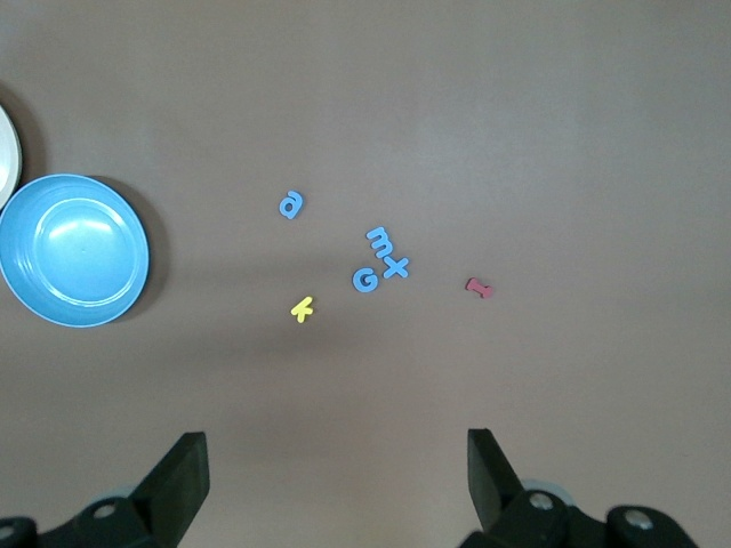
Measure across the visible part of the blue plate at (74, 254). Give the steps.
Actual span: about 19.8 cm
Opposite edges: (74, 175), (74, 327)
Span in the image = 327 - 175 = 152 px
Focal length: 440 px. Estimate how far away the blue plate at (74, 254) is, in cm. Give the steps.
Depth = focal length * actual span / span in the image = 440 * 19.8 / 152 = 57.3 cm
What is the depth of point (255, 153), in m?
0.559
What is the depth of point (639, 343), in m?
0.584
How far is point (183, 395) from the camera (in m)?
0.614
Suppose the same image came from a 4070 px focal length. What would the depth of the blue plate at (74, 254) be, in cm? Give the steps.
Depth = focal length * actual span / span in the image = 4070 * 19.8 / 152 = 530.2 cm
